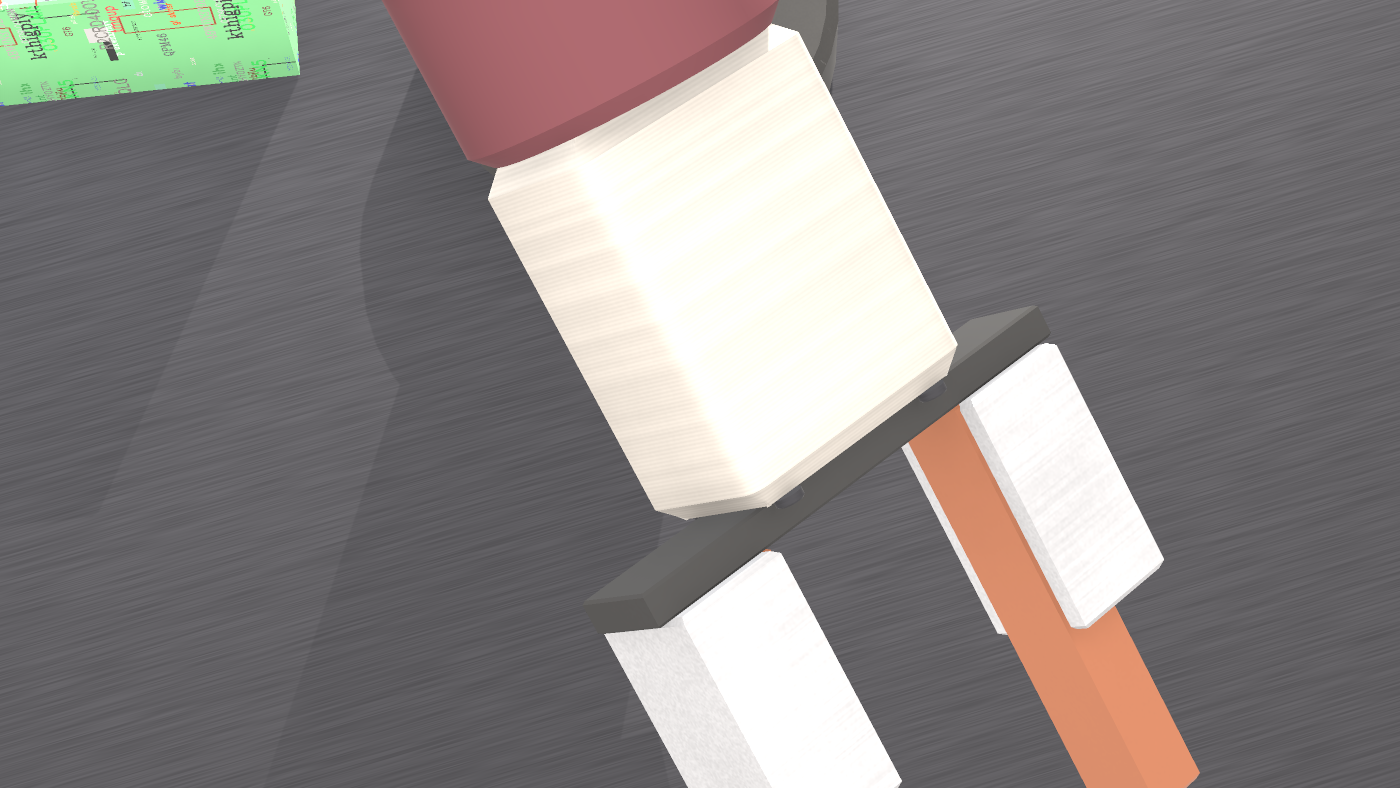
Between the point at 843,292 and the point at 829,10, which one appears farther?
the point at 829,10

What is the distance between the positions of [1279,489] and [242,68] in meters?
0.358

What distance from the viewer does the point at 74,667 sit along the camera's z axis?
2.932ft

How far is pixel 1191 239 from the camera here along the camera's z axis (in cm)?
94.3

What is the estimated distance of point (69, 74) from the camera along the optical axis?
95.1 cm

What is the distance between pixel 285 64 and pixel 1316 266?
0.339 metres

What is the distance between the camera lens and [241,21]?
3.058ft

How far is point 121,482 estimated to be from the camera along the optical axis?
0.916 m

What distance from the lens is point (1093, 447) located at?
0.489 metres

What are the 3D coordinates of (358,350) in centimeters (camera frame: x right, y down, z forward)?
(-10.8, -1.4, 93.2)

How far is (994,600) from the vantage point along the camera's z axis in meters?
0.496

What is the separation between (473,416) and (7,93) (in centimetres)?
19.0

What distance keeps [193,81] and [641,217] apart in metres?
0.553

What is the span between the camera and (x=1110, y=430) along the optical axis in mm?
918

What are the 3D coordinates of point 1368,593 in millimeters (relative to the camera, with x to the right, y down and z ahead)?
(204, 61, 897)

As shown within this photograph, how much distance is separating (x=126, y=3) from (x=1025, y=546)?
20.11 inches

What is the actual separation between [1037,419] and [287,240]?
1.650 ft

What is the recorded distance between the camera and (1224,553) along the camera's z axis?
90.3cm

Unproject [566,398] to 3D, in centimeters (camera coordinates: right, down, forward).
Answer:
(-4.2, 0.1, 92.5)

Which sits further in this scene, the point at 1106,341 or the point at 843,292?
the point at 1106,341
